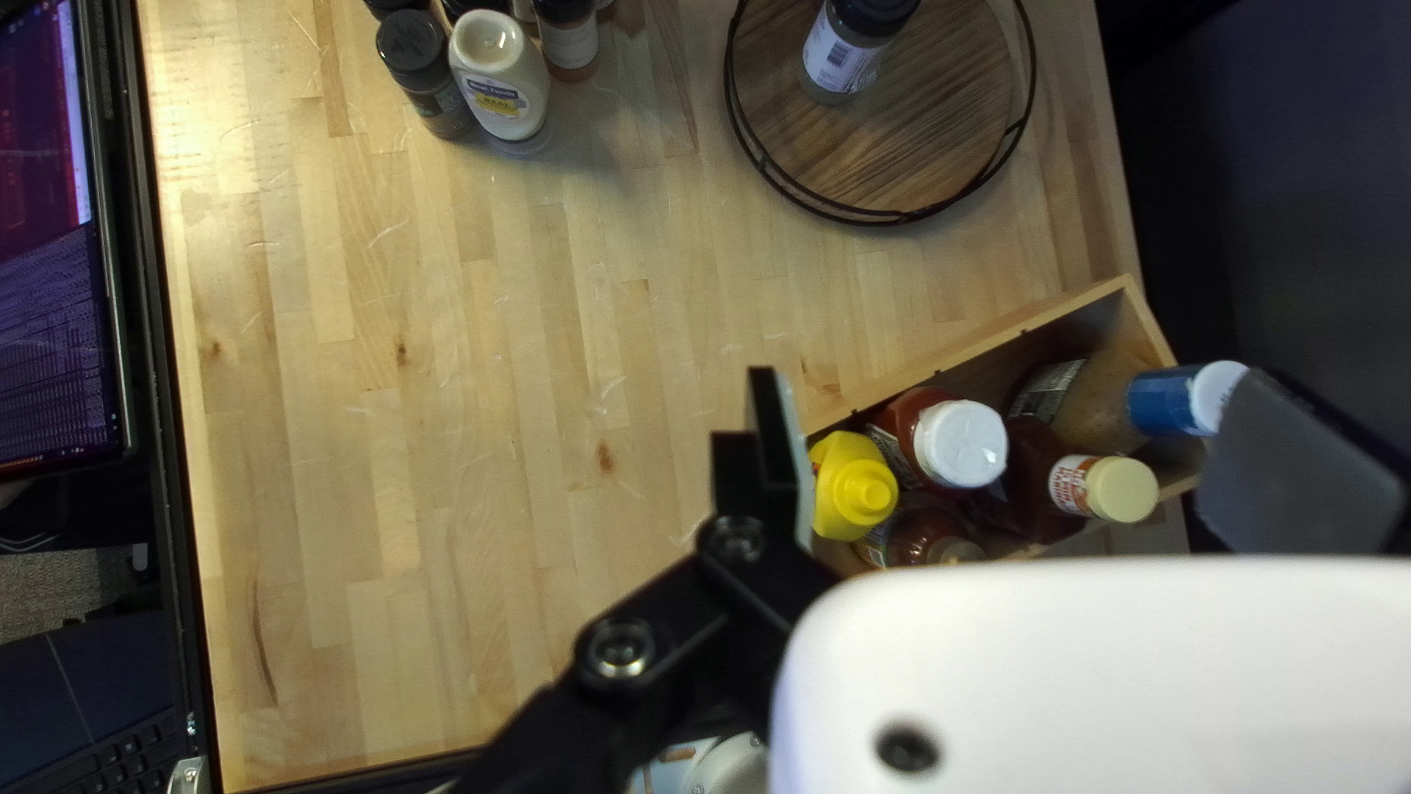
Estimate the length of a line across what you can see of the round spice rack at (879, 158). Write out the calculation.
Physical size ≈ 24.5 cm
Edges: (728, 112), (1030, 112)
Size in the image = 1030 - 728 = 302 px
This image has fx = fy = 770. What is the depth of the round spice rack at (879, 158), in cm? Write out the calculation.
Depth = focal length * physical size / size in the image = 770 * 24.5 / 302 = 62.5 cm
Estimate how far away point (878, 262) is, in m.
0.623
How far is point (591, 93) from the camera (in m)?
0.611
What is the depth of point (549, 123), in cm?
60.6
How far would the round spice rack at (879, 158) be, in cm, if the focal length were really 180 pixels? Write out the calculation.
Depth = focal length * physical size / size in the image = 180 * 24.5 / 302 = 14.6 cm
